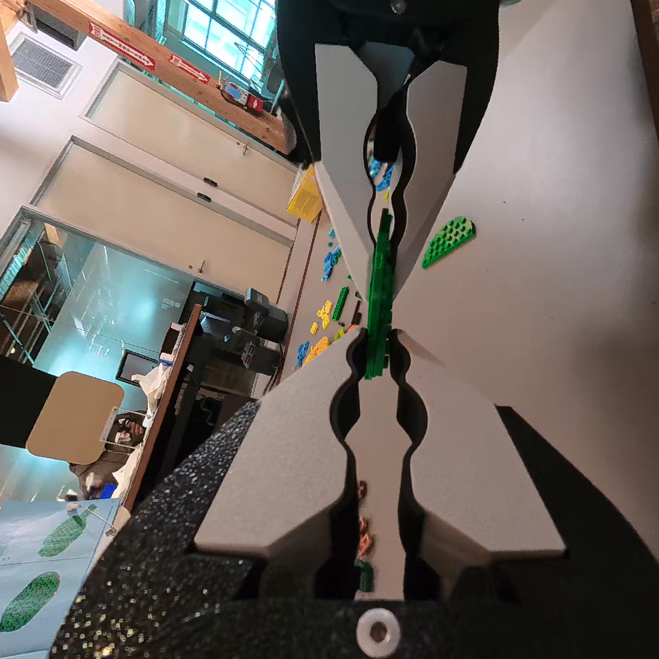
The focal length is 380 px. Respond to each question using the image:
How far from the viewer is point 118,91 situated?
15.915ft

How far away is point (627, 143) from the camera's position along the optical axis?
19.9 cm

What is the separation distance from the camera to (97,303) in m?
4.02

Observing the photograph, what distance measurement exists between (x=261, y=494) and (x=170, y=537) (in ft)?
0.05

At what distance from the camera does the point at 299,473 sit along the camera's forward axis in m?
0.07

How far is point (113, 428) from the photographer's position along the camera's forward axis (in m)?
1.72

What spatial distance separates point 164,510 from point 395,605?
4.5 cm

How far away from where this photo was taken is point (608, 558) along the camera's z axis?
5.3 cm

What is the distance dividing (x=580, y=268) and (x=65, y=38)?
6.01 metres

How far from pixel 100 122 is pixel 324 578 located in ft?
17.91

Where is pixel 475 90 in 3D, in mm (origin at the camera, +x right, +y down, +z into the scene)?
(64, -100, 167)

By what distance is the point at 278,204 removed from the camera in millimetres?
5299

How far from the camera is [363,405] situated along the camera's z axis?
36.3cm

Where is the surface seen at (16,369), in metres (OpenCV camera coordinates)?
(-1.110, 0.164, 1.515)

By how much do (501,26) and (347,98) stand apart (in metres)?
0.35

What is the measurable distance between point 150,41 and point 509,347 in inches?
169.65

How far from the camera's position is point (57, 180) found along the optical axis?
4.22m

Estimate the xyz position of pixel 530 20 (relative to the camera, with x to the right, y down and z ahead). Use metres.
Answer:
(0.181, -0.268, 0.346)
